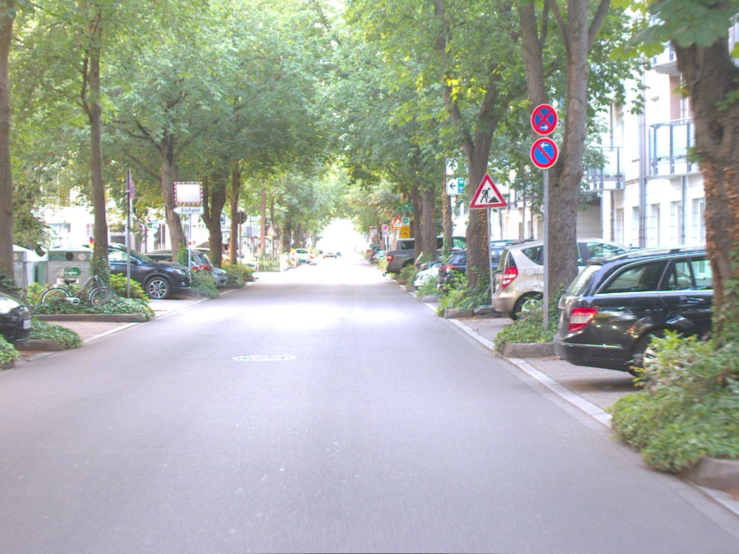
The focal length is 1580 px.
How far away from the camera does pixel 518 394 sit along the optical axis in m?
16.5

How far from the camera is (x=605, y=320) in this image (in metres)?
16.2

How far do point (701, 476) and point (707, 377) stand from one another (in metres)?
0.94

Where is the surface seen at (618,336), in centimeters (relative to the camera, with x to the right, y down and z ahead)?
(254, 60, 1611)

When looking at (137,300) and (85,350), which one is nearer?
(85,350)

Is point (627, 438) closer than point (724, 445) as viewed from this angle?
No

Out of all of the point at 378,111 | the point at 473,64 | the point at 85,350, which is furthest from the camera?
the point at 378,111

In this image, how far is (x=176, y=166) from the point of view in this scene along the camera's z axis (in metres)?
54.7

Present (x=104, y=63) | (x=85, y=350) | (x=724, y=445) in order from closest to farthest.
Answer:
(x=724, y=445) < (x=85, y=350) < (x=104, y=63)

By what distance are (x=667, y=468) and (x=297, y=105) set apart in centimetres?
4076

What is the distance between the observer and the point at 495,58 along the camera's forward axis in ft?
95.4

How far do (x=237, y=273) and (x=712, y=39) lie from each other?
52068 mm

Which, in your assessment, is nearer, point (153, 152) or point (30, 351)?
point (30, 351)

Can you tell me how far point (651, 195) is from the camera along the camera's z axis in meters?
48.4

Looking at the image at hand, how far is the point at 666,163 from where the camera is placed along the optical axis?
41.4m

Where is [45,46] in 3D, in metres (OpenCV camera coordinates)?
(-6.25, -4.41, 30.52)

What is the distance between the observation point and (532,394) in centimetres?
1641

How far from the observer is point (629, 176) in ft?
165

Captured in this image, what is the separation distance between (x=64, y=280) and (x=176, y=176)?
14.5 metres

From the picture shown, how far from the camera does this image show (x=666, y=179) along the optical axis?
4567cm

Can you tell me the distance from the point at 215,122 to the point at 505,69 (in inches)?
837

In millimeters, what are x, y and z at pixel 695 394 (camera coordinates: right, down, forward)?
(2240, 801, 10891)

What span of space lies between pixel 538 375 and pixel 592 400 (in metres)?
3.57
